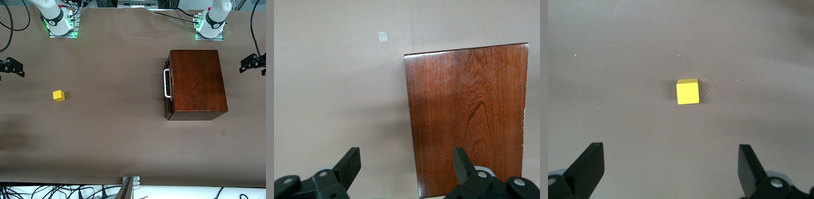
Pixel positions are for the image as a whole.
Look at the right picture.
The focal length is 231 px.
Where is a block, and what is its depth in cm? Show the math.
Position in the image: (687, 91)
Endpoints: (688, 78), (688, 104)
Size in the image = 104 - 78 = 26 px
Physical size: about 5.9 cm
Depth = focal length * physical size / size in the image = 231 * 5.9 / 26 = 52.4 cm
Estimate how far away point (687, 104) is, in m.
0.584
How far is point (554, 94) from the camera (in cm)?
60.4
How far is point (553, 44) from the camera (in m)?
0.582
